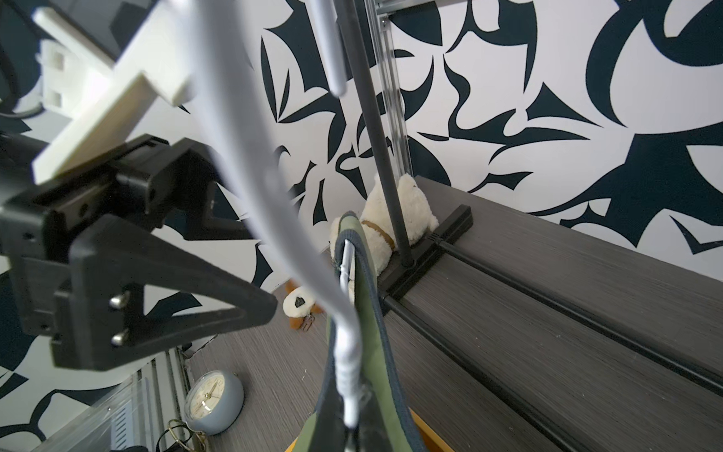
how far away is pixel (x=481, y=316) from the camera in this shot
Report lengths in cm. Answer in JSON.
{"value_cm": 46.5}

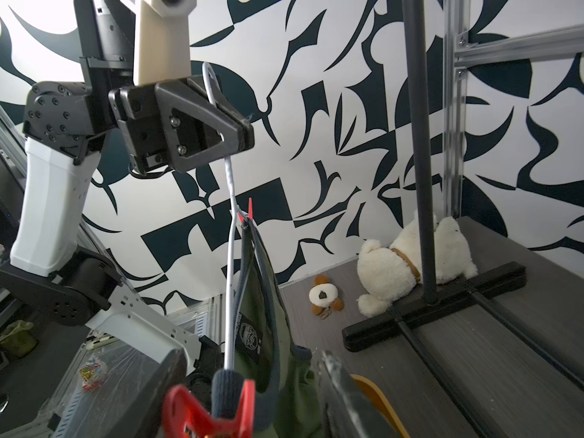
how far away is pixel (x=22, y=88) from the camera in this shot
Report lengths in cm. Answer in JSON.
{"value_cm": 44.5}

